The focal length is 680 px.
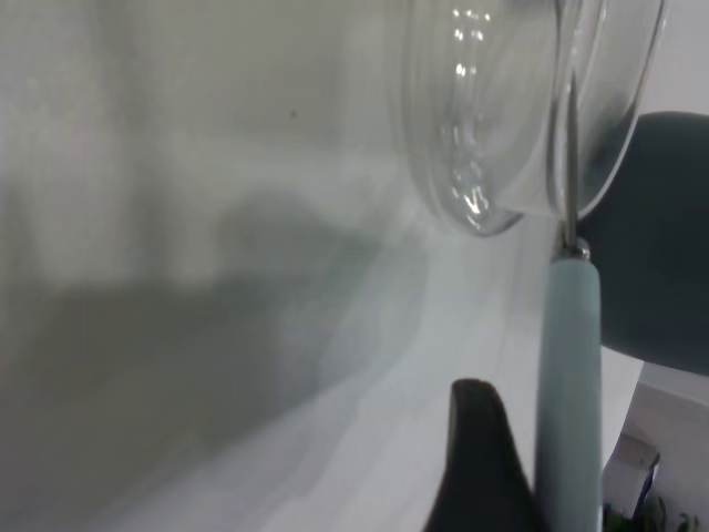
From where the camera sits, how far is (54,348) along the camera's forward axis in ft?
0.262

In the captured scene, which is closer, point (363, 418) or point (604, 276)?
point (363, 418)

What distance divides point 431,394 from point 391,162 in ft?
0.265

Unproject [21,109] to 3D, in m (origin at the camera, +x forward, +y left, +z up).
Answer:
(0.068, 0.034, 0.016)

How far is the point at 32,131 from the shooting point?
0.069 m

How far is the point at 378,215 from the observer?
0.440 feet

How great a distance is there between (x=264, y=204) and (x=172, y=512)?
5.1cm

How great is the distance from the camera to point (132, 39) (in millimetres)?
76

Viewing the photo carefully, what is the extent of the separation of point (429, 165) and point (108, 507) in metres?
0.090

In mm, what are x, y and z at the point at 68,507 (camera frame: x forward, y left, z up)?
(89, 38, -30)

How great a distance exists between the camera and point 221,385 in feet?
0.355

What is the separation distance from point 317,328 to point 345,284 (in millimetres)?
10

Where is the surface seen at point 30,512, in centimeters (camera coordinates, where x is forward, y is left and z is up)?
(8.4, 4.1, -2.9)

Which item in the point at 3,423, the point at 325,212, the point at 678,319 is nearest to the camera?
the point at 3,423

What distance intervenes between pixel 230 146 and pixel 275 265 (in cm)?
2.4

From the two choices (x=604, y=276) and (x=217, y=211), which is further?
(x=604, y=276)

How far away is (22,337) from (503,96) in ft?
0.412

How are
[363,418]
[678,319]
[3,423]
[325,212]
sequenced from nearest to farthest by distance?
[3,423]
[325,212]
[363,418]
[678,319]

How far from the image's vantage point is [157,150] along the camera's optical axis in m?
0.083

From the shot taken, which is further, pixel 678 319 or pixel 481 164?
pixel 678 319

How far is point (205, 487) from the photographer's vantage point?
4.46 inches

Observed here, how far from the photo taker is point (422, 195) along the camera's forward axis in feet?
0.485

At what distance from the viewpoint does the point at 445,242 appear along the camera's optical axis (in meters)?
0.166
